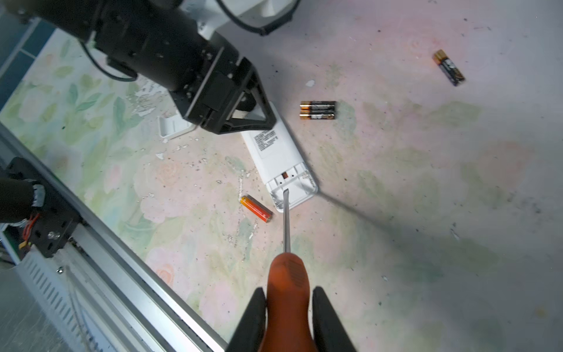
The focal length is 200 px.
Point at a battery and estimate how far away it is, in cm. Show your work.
Position in the image: (446, 65)
Edges: (436, 52), (460, 83)
Span in pixels = sqrt((460 - 436)^2 + (83 - 52)^2) = 39 px
Actual span: about 4.4 cm
Distance from the camera = focal length * actual span / span in pixels = 200 * 4.4 / 39 = 22.6 cm
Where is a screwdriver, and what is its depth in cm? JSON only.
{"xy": [288, 334], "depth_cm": 7.1}
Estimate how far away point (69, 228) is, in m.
0.294
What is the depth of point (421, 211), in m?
0.208
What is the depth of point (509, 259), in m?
0.185
